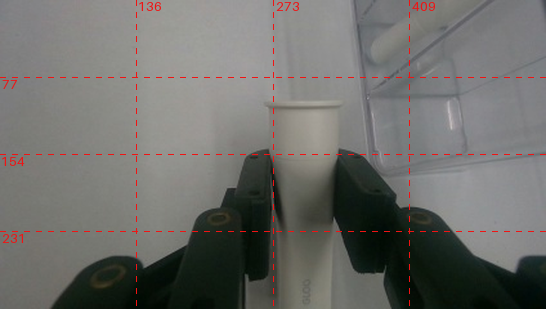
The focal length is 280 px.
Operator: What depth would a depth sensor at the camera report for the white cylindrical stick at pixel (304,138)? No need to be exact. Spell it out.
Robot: seven centimetres
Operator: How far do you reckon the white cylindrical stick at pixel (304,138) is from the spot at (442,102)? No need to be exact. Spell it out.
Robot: thirteen centimetres
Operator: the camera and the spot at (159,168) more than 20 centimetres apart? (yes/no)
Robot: no
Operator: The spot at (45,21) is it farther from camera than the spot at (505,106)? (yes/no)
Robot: no
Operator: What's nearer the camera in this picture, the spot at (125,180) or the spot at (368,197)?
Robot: the spot at (368,197)
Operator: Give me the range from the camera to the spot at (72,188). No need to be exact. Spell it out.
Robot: twelve centimetres
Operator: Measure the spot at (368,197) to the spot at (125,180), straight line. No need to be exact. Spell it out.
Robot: eleven centimetres
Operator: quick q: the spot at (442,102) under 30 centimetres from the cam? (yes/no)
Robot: yes
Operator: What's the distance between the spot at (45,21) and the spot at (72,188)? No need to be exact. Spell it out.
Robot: eight centimetres
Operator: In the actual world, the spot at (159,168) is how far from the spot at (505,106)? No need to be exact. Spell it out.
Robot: twenty centimetres
